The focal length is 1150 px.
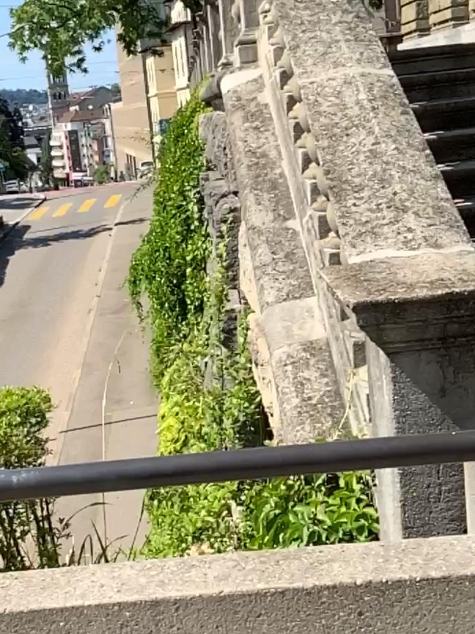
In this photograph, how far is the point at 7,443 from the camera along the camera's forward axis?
299 centimetres

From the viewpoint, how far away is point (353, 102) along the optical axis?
3.82 metres

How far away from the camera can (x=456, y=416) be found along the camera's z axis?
2.84m

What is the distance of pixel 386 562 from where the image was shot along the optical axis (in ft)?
6.56

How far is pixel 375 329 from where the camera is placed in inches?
108

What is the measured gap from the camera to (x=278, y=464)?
155 cm

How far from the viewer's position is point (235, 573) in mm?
1981

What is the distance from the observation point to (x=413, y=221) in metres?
3.28
